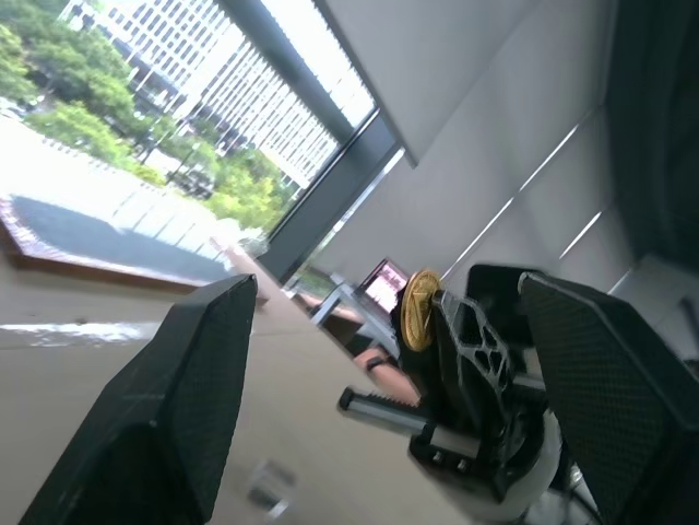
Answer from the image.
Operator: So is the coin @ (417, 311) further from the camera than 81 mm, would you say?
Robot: Yes.
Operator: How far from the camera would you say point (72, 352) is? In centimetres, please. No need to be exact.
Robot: 30 cm.
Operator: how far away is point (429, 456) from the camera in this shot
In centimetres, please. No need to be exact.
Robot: 16 cm.
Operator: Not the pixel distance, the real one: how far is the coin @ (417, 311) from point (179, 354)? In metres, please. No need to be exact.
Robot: 0.10 m.
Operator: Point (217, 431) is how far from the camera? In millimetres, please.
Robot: 76 mm.
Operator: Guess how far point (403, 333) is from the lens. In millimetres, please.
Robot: 147 mm.
